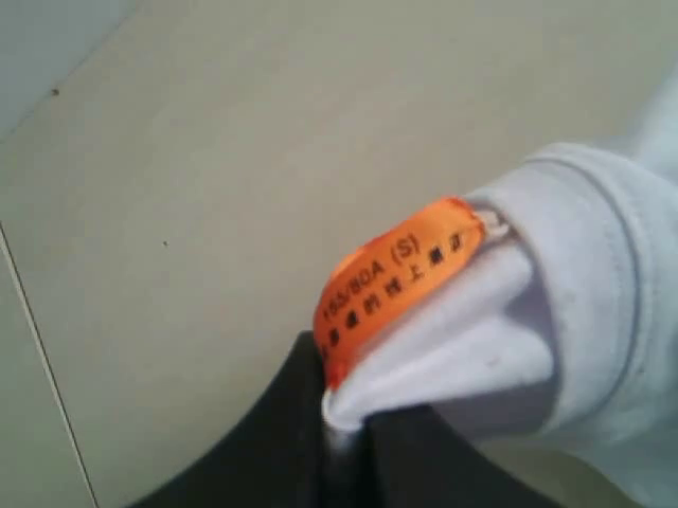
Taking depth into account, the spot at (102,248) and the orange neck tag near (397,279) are 0.439 meters apart.
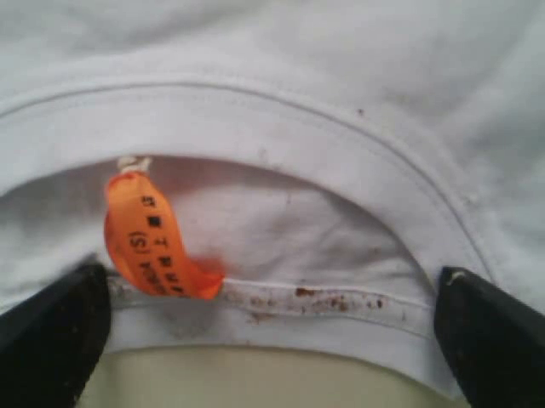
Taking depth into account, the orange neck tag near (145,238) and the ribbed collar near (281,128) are 0.043 meters apart.
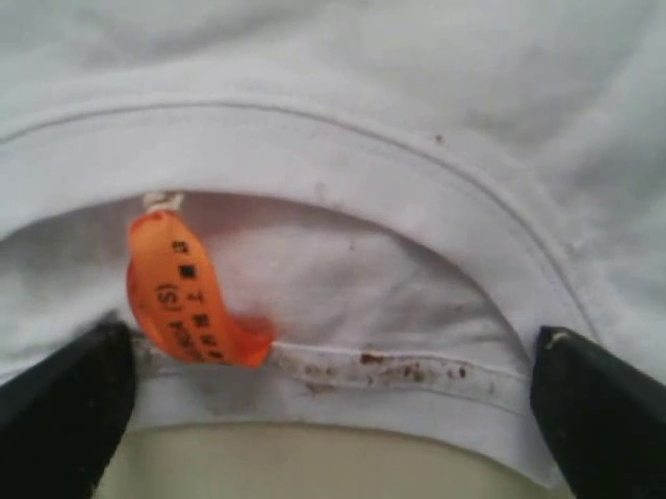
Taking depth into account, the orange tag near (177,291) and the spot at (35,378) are 0.027 meters apart.
